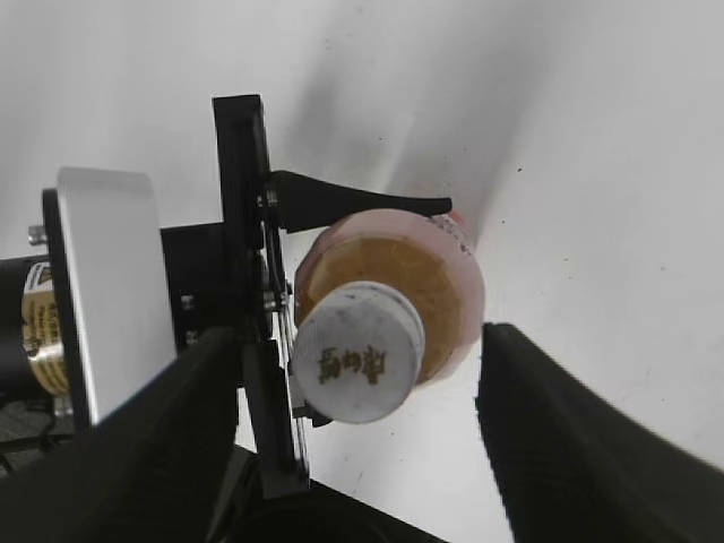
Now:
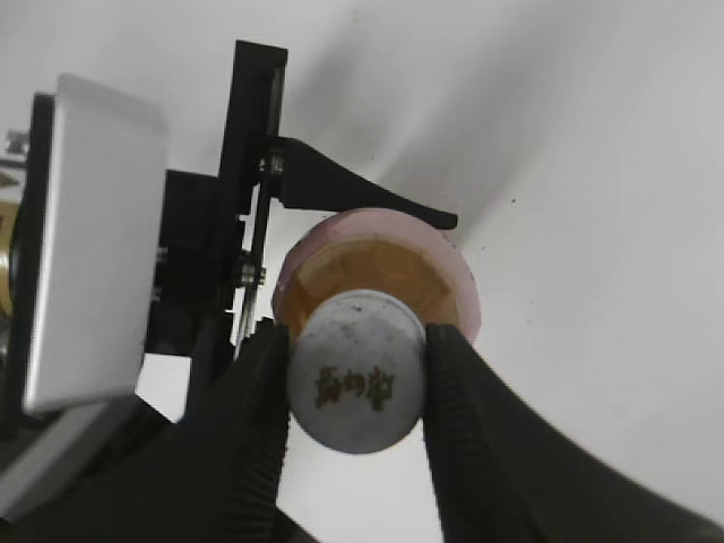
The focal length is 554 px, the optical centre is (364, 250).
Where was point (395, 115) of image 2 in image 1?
[386, 122]
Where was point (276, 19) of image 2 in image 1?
[258, 71]
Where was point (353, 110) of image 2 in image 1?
[347, 129]
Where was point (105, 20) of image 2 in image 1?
[116, 117]
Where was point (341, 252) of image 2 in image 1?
[329, 253]
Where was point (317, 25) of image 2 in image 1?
[294, 64]
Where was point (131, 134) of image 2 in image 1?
[122, 202]
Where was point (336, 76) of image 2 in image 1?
[323, 103]
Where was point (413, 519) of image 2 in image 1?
hidden
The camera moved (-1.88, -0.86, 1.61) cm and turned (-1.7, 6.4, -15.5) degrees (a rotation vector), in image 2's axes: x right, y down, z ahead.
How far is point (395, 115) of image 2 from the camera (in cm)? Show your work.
Same point in image 1: (386, 122)
Lens distortion: small
Corrected for the turn = (386, 122) rotated by (1.7, -6.4, 15.5) degrees = (361, 107)
Parallax in x = 361 - 395 = -34 px
Pixels from centre = 361 - 364 = -3 px
Depth = (focal length · move right - pixels from centre · move ahead) / parallax = (554 · (-1.88) - (-3) · 1.61) / (-34) = (-1041.52 - (-4.83)) / (-34) = -1036.69 / (-34) = 30.5 cm
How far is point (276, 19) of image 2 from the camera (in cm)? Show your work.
Same point in image 1: (258, 71)
Lens distortion: small
Corrected for the turn = (258, 71) rotated by (1.7, -6.4, 15.5) degrees = (248, 17)
Parallax in x = 248 - 276 = -28 px
Pixels from centre = 248 - 364 = -116 px
Depth = (focal length · move right - pixels from centre · move ahead) / parallax = (554 · (-1.88) - (-116) · 1.61) / (-28) = (-1041.52 - (-186.76)) / (-28) = -854.76 / (-28) = 30.5 cm
